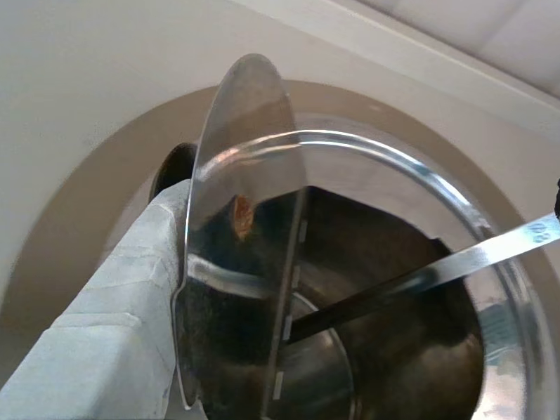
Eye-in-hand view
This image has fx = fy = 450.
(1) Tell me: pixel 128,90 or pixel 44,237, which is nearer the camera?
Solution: Pixel 44,237.
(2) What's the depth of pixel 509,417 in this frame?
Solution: Approx. 22.7 cm.
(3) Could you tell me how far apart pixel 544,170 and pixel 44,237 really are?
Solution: Approx. 33.4 cm.
